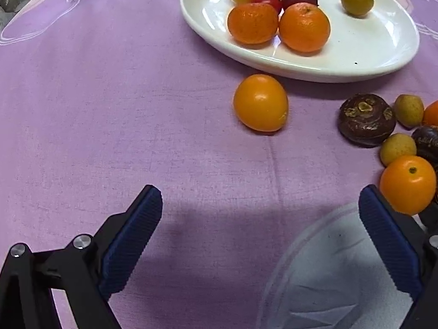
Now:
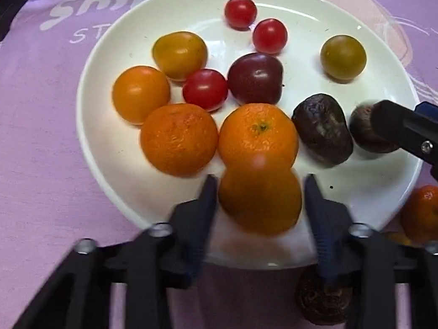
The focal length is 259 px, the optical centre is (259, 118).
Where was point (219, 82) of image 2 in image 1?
[276, 1]
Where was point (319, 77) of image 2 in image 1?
[341, 14]
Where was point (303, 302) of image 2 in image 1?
[345, 117]
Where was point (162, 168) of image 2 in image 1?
[242, 36]
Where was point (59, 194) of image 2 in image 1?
[153, 65]
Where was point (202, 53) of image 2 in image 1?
out of view
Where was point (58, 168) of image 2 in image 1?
[153, 51]
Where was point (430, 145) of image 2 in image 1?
moved
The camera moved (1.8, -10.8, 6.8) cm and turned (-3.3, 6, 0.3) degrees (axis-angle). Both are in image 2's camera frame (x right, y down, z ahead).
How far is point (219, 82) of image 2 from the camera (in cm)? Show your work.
Match in image 1: (276, 1)
Lens distortion: too large to triangulate
Depth by eye ≈ 16.5 cm
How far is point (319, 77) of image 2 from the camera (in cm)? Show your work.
Match in image 1: (341, 14)
Lens distortion: too large to triangulate
Depth by eye ≈ 21.5 cm
